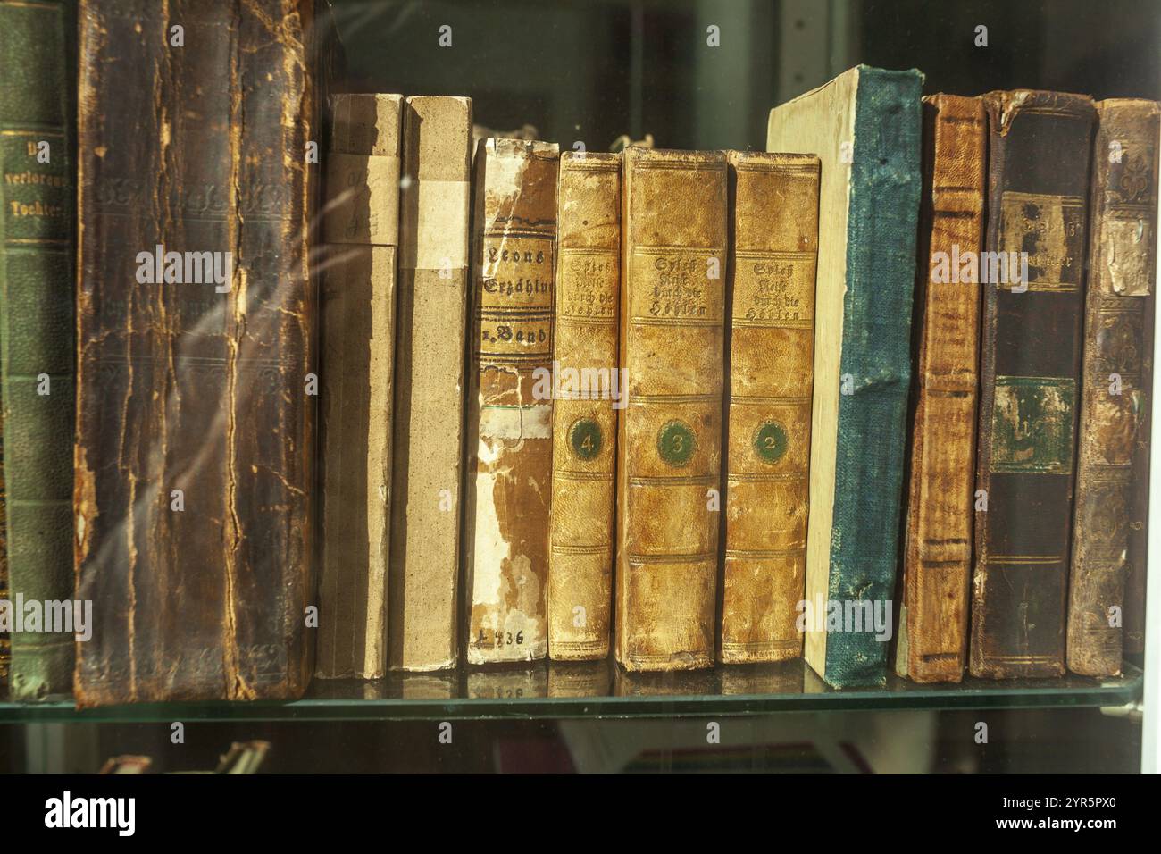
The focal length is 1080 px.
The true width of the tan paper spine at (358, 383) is 0.8 inches.
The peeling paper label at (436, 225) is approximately 0.8 inches in width.
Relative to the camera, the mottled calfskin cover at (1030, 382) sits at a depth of 13.5 inches.
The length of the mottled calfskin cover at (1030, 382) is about 7.3 inches.
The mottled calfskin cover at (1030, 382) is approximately 1.2 inches in width.
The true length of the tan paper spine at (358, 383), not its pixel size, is 7.1 inches.
